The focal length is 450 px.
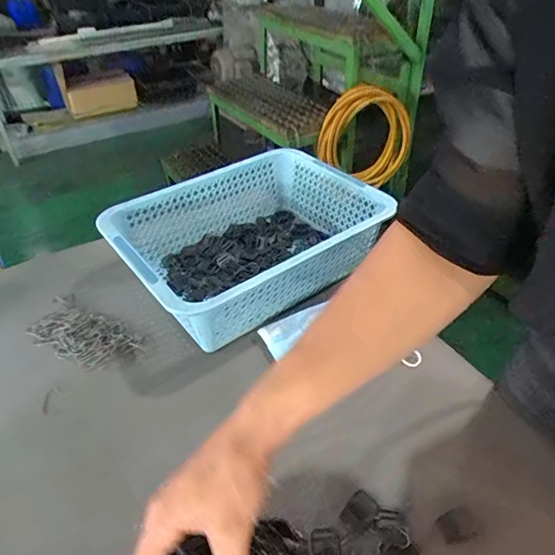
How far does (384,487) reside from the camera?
0.473 meters

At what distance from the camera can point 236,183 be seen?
829mm

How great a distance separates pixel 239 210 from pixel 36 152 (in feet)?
7.235

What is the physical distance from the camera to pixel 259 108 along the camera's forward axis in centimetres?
243.7

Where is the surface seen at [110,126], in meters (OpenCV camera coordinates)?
(-0.992, -0.893, 2.660)

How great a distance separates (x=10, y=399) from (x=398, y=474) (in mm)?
473

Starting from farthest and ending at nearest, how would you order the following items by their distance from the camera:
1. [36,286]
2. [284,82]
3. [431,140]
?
[284,82], [431,140], [36,286]

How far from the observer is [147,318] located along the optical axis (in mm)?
670

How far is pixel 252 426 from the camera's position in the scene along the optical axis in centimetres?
27.9

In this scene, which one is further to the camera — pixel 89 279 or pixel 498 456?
pixel 89 279

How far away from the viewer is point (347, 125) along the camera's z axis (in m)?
1.568

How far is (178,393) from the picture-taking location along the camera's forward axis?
1.866 ft

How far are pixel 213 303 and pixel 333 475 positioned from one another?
232 millimetres

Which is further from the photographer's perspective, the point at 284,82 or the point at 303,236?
the point at 284,82

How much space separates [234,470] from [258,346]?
359 mm

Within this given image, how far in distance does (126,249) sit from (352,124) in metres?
1.182

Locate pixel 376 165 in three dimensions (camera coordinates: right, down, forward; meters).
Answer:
(0.384, -0.434, 1.740)

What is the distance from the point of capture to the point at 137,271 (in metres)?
0.581

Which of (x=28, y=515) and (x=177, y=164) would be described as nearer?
(x=28, y=515)

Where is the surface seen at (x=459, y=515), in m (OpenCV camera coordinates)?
(0.180, 0.236, 0.444)

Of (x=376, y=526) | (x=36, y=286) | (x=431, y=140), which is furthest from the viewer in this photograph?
(x=431, y=140)

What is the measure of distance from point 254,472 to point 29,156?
107.62 inches

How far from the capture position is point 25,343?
0.640 metres
